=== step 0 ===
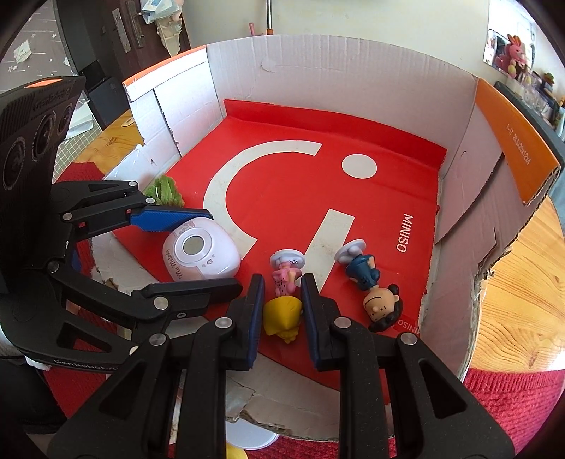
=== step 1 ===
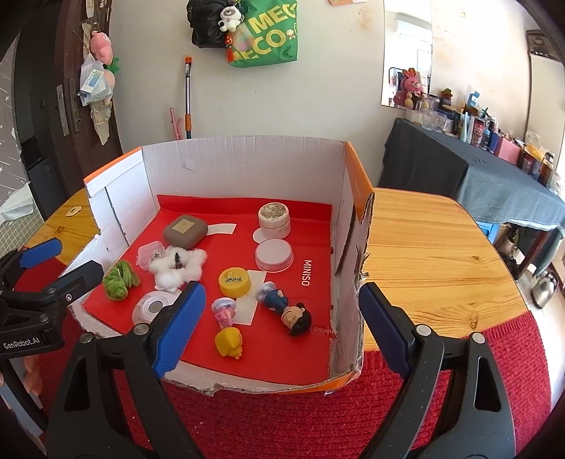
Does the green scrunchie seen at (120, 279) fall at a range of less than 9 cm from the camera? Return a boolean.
False
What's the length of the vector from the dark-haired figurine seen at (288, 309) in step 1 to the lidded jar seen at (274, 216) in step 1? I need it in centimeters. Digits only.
11.0
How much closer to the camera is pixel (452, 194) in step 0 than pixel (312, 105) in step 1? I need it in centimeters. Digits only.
88.9
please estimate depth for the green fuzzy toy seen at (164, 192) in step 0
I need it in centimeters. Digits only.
15.5
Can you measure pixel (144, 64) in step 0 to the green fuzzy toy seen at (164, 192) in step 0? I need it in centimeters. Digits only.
89.8
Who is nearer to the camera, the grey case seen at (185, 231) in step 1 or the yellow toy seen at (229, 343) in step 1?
yellow toy
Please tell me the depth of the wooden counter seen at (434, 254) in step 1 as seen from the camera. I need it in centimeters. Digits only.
23.0
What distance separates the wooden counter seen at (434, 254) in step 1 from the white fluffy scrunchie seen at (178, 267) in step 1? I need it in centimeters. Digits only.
30.1
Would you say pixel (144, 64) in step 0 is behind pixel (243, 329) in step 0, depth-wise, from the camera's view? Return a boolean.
True
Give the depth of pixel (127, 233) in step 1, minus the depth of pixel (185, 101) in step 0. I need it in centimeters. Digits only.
4.3
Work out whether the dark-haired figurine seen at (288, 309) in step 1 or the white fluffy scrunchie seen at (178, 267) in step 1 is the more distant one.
white fluffy scrunchie
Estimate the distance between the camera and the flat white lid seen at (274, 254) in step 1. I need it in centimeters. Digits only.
21.5
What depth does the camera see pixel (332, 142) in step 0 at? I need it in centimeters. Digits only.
20.0
